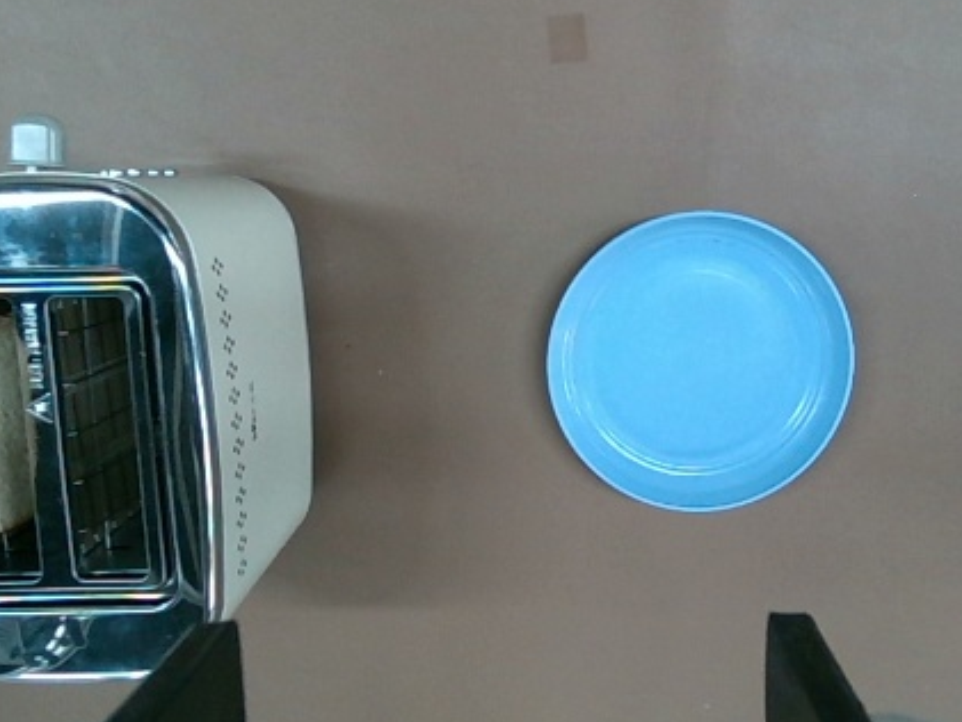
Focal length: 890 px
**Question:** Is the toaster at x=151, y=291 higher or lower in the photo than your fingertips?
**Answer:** higher

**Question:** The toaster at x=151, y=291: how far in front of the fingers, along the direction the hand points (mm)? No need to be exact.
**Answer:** 245 mm

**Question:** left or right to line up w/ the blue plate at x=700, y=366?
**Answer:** right

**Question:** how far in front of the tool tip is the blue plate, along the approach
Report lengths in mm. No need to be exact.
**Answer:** 425 mm

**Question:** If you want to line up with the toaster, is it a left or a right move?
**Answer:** left

